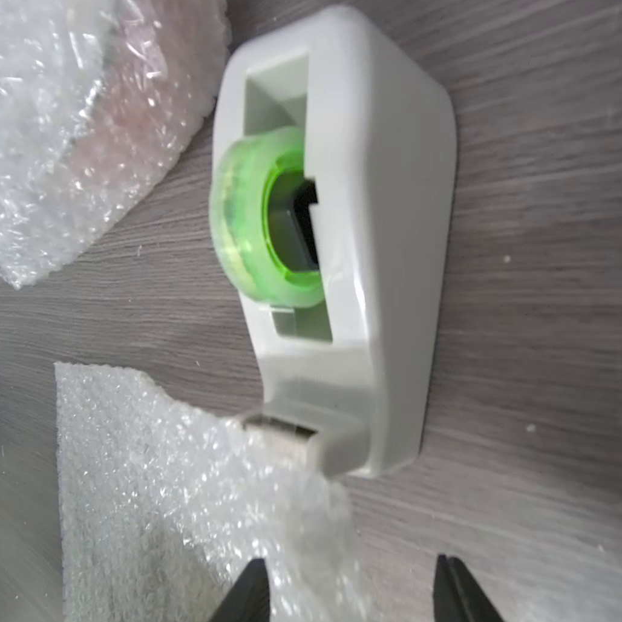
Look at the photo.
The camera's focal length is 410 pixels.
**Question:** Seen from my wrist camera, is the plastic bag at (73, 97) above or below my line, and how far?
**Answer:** The plastic bag at (73, 97) is 9.5 cm up.

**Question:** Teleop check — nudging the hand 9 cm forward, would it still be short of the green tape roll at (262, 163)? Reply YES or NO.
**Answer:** NO

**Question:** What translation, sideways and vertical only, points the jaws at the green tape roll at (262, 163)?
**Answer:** Go 2.7 cm left and 8.0 cm up.

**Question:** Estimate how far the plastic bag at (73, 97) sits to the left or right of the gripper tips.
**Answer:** My estimate is 9.3 cm left.

